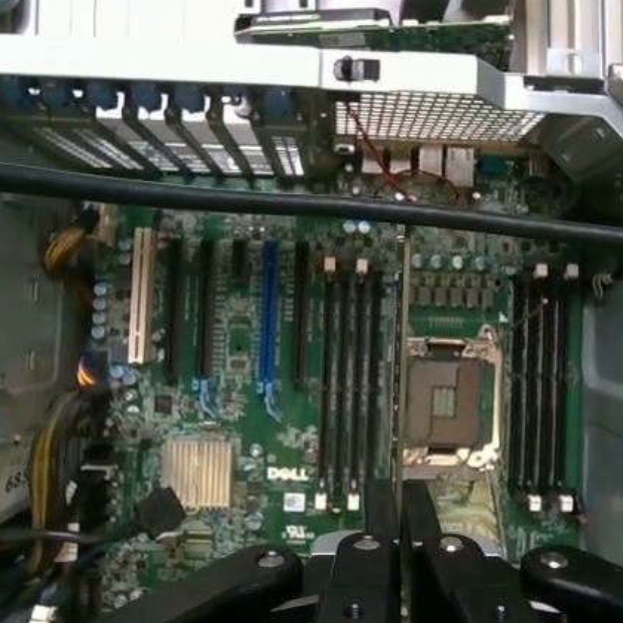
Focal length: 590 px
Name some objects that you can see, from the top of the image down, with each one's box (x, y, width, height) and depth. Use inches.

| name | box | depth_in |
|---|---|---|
| green circuit board | [251, 18, 259, 50] | 13.1 |
| green circuit board | [92, 160, 486, 448] | 15.0 |

